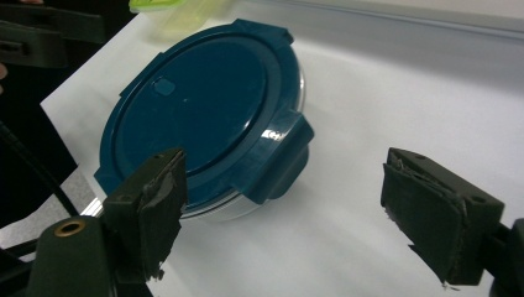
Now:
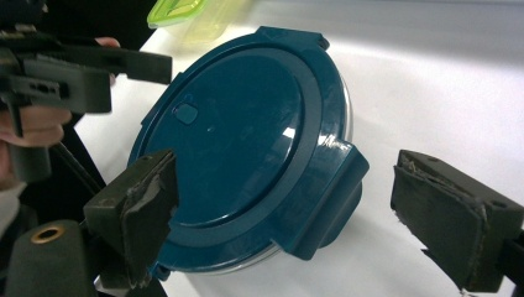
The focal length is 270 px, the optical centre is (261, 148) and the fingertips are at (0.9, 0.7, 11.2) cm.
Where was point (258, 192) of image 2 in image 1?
[223, 150]
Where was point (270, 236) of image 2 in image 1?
[231, 182]
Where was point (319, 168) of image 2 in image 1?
[274, 131]
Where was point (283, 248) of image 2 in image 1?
[241, 190]
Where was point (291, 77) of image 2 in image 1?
[259, 62]
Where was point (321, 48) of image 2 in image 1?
[287, 41]
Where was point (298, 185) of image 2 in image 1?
[256, 143]
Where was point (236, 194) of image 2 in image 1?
[205, 151]
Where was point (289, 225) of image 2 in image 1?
[247, 173]
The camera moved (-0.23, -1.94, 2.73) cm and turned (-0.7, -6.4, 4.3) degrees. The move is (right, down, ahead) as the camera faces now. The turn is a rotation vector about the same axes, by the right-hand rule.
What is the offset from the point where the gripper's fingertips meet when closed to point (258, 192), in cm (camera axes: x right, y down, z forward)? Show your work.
Match in image 1: (223, 150)
Lens distortion: small
Corrected for the turn = (223, 150) rotated by (0.7, 6.4, -4.3) degrees = (254, 148)
Shift in y = 148 - 192 = -44 px
Pixels from centre = 148 - 148 = 0 px
Depth = (focal length · move down - pixels from centre · move ahead) / shift = (270 · (-1.94) - 0 · 2.73) / (-44) = (-523.8 - 0) / (-44) = -523.8 / (-44) = 11.9 cm
Right of the camera = (x - centre x) · depth / focal length = (258 - 261) · 11.9 / 270 = -0.1 cm
Down from the camera = (y - centre y) · depth / focal length = (192 - 148) · 11.9 / 270 = 1.9 cm
Offset = (right, down, depth) - fingertips = (-0.1, 1.9, 11.9) - (0.9, 0.7, 11.2) = (-1.0, 1.2, 0.7) cm
Would closing now pinch that exact spot? maybe
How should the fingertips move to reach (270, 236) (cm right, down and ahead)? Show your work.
Match in image 1: (231, 182)
Lens distortion: small
Corrected for the turn = (231, 182) rotated by (0.7, 6.4, -4.3) degrees = (264, 179)
Shift in y = 179 - 236 = -57 px
Pixels from centre = 179 - 148 = 31 px
Depth = (focal length · move down - pixels from centre · move ahead) / shift = (270 · (-1.94) - 31 · 2.73) / (-57) = (-523.8 - 84.63) / (-57) = -608.43 / (-57) = 10.7 cm
Right of the camera = (x - centre x) · depth / focal length = (270 - 261) · 10.7 / 270 = 0.4 cm
Down from the camera = (y - centre y) · depth / focal length = (236 - 148) · 10.7 / 270 = 3.5 cm
Offset = (right, down, depth) - fingertips = (0.4, 3.5, 10.7) - (0.9, 0.7, 11.2) = (-0.5, 2.8, -0.5) cm
Would closing now pinch that exact spot? no
